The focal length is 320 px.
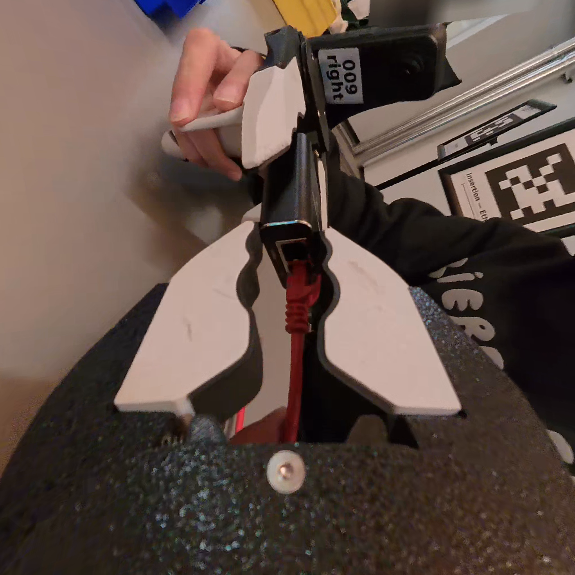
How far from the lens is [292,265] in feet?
0.442

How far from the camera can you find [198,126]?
0.472 ft

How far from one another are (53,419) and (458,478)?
7.2 cm

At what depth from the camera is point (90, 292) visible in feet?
0.586

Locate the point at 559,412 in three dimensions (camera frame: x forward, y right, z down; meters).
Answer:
(0.321, 0.264, 0.118)

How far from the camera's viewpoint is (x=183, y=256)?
0.790 ft

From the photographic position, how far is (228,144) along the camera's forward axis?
0.201 meters

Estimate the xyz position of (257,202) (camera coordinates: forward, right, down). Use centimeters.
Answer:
(34.0, -3.4, -9.7)

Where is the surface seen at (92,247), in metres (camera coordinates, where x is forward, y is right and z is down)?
(0.184, -0.115, -0.025)

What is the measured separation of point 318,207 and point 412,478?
0.373ft

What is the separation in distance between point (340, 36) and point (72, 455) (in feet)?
0.841

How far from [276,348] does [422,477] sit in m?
0.265

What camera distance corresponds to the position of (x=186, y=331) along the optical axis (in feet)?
0.260

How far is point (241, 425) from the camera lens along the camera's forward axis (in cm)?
25.2

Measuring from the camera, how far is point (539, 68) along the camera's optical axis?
3031 millimetres

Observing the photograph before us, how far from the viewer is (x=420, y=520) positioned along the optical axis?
0.157ft

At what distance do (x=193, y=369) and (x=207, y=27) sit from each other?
43.4 cm

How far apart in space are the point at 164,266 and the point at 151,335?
158 mm
